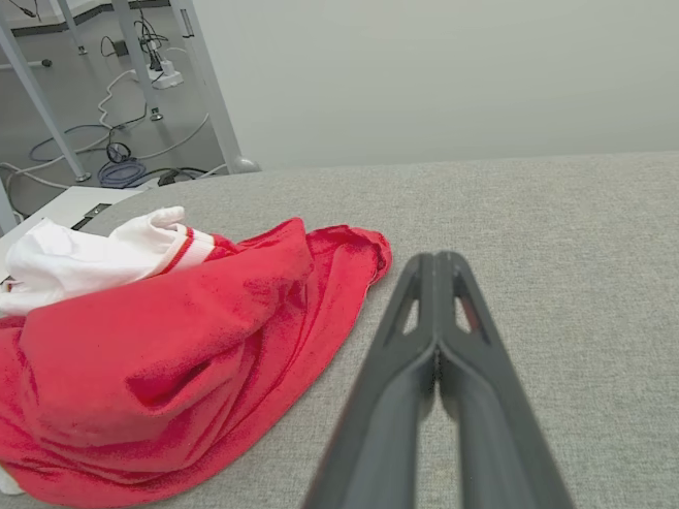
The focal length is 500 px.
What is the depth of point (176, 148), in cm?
140.5
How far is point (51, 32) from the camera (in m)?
2.403
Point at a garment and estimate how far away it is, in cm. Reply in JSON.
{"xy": [115, 389], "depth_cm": 18.2}
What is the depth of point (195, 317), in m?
0.218
